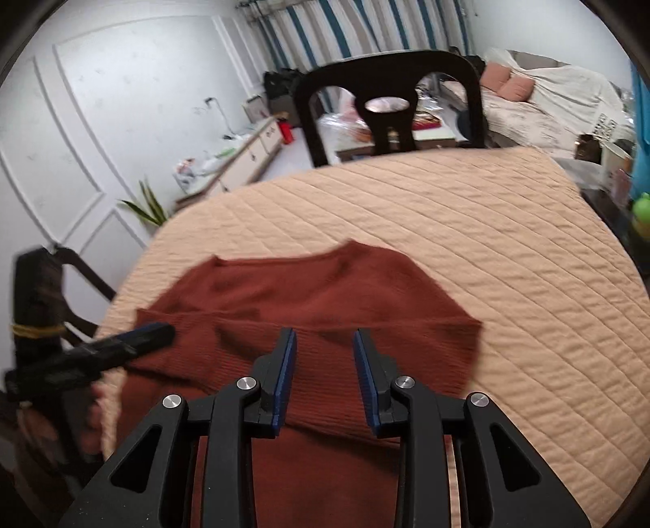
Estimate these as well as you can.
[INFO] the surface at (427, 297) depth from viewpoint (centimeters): 19
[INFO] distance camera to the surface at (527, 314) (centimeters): 15
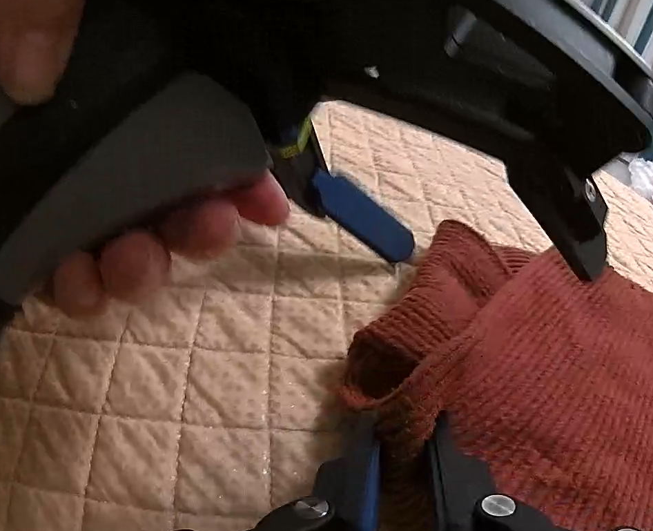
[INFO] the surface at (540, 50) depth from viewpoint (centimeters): 6
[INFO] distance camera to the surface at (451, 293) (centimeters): 16
